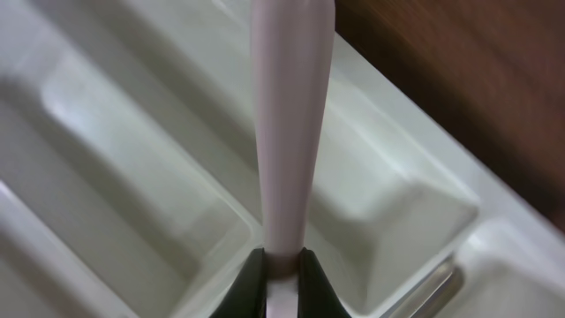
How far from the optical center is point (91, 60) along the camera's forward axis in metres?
0.231

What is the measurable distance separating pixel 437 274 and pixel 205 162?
18.5 cm

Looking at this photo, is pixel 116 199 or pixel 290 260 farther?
pixel 116 199

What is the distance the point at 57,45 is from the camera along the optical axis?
234 millimetres

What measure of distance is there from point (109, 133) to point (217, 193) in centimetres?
10.2

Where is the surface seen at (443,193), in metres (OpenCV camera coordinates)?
(0.105, 0.023, 0.183)

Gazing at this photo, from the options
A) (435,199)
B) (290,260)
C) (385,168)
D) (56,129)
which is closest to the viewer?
(290,260)

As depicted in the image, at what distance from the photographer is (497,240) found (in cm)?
17.6

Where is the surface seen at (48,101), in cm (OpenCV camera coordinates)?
(-19.3, -4.7, 23.6)

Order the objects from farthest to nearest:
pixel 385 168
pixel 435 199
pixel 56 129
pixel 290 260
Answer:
1. pixel 56 129
2. pixel 385 168
3. pixel 435 199
4. pixel 290 260

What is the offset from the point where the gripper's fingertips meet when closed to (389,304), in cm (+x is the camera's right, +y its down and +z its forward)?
(6.7, 5.4, 7.8)

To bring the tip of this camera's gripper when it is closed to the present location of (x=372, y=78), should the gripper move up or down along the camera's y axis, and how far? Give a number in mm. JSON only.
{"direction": "up", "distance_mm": 81}

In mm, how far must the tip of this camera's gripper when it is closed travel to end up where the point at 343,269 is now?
128

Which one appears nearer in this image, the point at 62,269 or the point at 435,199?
the point at 435,199

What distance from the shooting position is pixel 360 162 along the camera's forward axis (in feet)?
0.706

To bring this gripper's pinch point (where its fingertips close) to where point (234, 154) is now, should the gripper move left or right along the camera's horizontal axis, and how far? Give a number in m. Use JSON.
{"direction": "left", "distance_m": 0.035}

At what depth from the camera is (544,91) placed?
0.652ft

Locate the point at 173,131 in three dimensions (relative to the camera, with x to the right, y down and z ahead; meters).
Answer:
(-0.084, -0.021, 0.226)

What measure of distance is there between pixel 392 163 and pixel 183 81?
0.172 m

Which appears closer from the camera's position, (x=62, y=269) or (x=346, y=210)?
(x=346, y=210)

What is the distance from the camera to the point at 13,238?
0.243 m

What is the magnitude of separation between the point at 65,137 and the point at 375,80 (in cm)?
24.5

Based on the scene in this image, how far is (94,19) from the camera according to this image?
0.752 feet

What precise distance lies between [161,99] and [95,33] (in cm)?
7.8

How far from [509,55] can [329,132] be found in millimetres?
137

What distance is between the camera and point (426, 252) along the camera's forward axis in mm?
173

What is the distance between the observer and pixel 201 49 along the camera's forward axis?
222 millimetres
